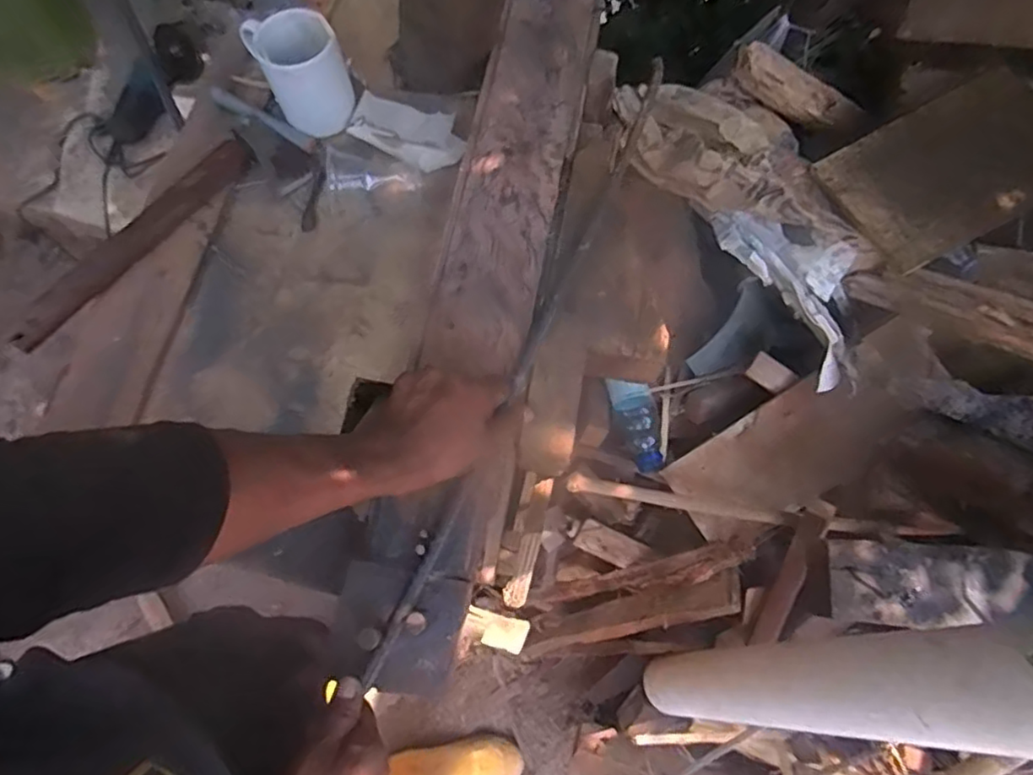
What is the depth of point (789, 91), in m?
0.90
